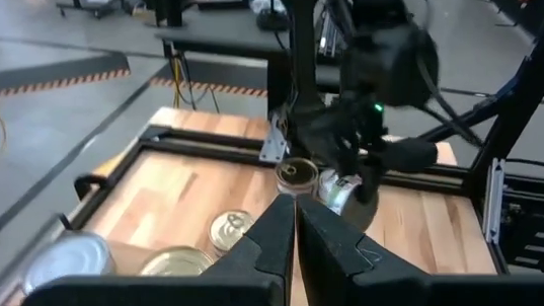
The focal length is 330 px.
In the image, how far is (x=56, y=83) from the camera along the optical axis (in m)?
2.700

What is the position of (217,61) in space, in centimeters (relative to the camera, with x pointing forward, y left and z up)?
(306.5, 51.7, 86.3)

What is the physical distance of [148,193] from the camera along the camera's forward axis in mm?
669

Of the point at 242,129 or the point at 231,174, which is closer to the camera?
the point at 231,174

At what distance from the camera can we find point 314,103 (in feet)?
2.083

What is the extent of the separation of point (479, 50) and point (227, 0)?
3176 mm

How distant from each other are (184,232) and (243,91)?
2.145 meters

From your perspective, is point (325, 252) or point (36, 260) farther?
point (36, 260)

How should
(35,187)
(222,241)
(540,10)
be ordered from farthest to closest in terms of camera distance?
(540,10), (35,187), (222,241)

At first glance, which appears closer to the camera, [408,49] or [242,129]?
[408,49]

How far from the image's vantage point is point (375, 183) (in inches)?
16.59

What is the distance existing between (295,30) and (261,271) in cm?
58.5

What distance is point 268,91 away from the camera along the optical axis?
1.013 meters

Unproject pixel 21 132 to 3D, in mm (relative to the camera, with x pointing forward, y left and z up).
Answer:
(2186, 1715, 142)

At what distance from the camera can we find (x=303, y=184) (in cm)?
65.0

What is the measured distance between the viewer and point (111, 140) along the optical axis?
7.052 feet

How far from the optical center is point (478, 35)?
11.857 feet

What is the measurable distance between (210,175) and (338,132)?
1.307 ft

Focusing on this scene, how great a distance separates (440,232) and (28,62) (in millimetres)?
3664

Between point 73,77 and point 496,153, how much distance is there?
3143 mm

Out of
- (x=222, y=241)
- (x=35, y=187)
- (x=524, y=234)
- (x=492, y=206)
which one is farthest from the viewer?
(x=35, y=187)

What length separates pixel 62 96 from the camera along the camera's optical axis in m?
2.549

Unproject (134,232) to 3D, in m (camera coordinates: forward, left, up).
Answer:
(0.593, 0.252, -0.145)
